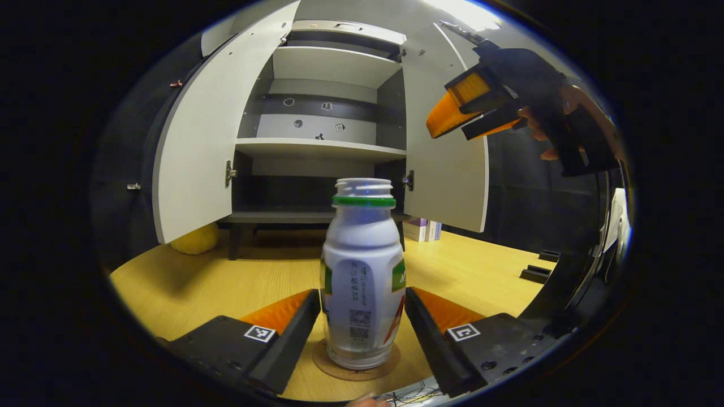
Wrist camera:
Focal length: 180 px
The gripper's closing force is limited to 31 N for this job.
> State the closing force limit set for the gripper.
The closing force limit is 31 N.
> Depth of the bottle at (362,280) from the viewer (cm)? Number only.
9.0
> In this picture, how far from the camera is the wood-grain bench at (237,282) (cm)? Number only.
27.6
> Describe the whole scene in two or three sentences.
A white plastic bottle with a green ring near its neck stands on a light wood surface between two black and orange gripper fingers. Behind it is a cabinet with its white doors open and empty-looking shelves. Another black and orange gripper is held up at the upper right.
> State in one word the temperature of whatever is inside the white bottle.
Unknown
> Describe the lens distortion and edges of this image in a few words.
Strong fisheye curve with black edges.
